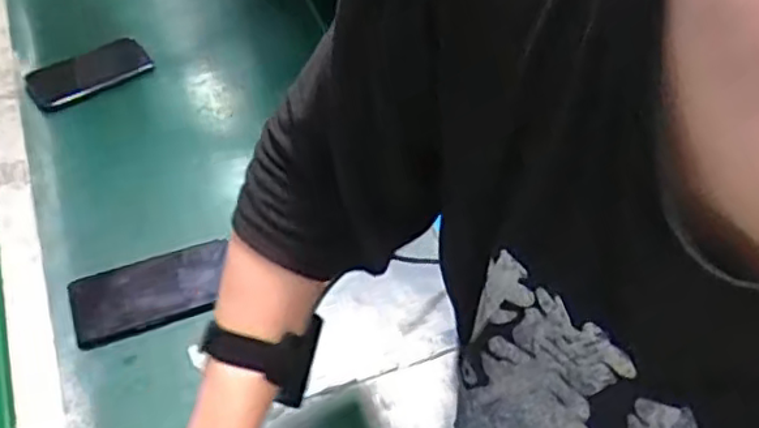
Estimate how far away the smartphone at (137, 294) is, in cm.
73.4
